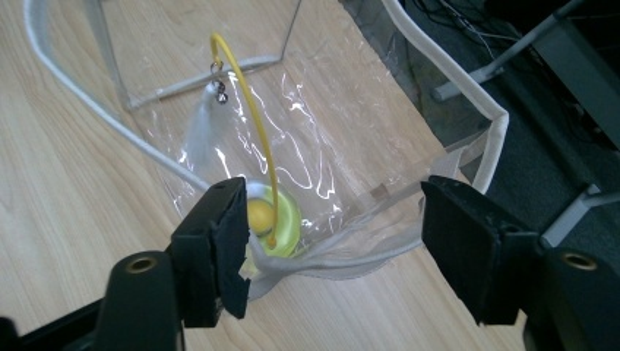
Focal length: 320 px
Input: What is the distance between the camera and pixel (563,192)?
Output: 151 centimeters
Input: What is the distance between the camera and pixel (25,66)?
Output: 33 centimeters
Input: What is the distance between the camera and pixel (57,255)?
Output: 28 centimeters
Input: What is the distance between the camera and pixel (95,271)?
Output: 28 centimeters
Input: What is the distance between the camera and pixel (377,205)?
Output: 39 centimeters
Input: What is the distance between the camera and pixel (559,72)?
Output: 137 centimeters
